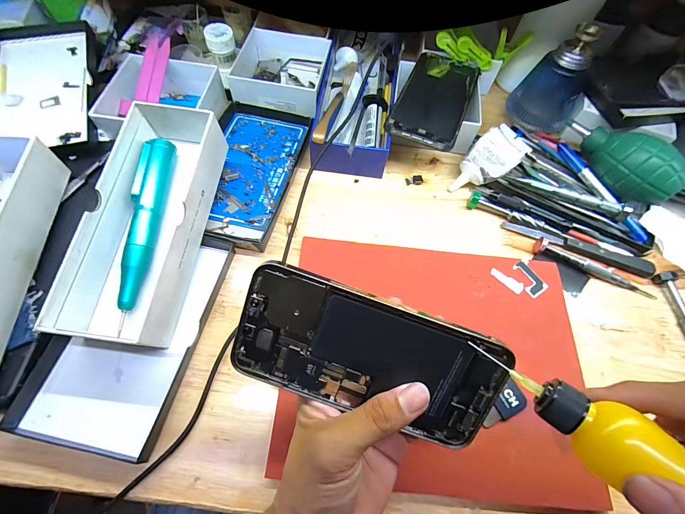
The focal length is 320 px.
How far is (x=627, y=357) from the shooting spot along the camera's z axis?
0.926ft

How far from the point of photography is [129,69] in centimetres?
35.2

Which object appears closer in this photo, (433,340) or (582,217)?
(433,340)

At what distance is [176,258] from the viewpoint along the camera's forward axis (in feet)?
0.82

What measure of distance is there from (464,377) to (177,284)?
22.2 centimetres

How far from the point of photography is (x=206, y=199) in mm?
287

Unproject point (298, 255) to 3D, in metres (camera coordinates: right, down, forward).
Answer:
(-0.042, -0.002, 0.305)

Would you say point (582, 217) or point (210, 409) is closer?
point (210, 409)

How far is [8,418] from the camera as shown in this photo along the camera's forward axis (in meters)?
0.22

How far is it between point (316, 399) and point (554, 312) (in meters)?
0.23

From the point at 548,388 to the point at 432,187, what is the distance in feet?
0.79

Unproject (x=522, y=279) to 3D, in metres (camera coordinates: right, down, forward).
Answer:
(0.169, 0.021, 0.301)

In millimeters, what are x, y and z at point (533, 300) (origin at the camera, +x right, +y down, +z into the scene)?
(175, 40, 293)

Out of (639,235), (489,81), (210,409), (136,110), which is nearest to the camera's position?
(210,409)

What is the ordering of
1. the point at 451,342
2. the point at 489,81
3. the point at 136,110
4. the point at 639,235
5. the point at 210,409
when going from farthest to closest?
the point at 489,81 → the point at 639,235 → the point at 136,110 → the point at 210,409 → the point at 451,342

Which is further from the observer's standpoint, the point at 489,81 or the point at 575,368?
the point at 489,81

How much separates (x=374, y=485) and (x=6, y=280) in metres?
0.29

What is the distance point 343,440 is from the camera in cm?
17.2

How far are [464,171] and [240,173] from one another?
0.786 ft

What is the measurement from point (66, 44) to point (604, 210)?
60.2cm

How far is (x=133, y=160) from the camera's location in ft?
0.93

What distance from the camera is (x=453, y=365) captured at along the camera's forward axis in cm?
18.8

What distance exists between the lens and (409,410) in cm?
18.2
